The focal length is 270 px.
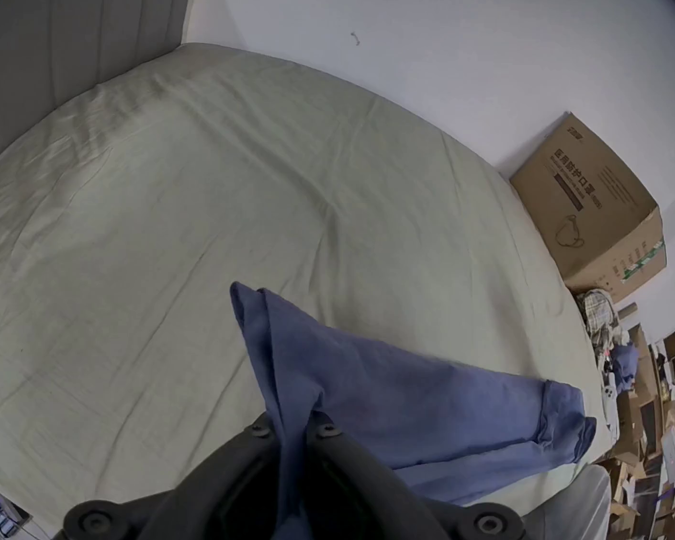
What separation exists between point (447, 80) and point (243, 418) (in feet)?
3.963

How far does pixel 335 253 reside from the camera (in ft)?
1.184

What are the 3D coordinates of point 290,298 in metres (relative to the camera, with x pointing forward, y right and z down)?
(0.293, -0.051, 0.031)

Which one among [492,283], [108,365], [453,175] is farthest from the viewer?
[453,175]

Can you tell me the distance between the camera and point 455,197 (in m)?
0.667

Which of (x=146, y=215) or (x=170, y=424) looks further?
(x=146, y=215)

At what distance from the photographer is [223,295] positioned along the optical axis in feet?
0.842

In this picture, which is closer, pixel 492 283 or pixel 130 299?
pixel 130 299

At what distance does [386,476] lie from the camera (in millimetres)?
60

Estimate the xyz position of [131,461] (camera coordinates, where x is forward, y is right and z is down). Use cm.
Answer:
(13.8, -16.1, 15.4)

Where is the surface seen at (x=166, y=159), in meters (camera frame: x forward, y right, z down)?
(0.324, -0.240, -0.169)

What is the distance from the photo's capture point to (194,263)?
0.855 ft

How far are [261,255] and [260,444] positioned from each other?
0.253m

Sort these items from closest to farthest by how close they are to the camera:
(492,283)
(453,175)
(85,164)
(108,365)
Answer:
(108,365), (85,164), (492,283), (453,175)

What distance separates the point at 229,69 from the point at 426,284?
2.470 ft

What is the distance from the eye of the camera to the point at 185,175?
32.3 cm

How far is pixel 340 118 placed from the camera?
0.633 metres

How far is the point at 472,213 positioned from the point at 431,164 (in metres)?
0.180

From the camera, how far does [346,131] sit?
59.7cm

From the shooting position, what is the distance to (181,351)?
0.208 metres

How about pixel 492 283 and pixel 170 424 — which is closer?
pixel 170 424

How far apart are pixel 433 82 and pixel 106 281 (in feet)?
3.873

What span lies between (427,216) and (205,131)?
442 millimetres
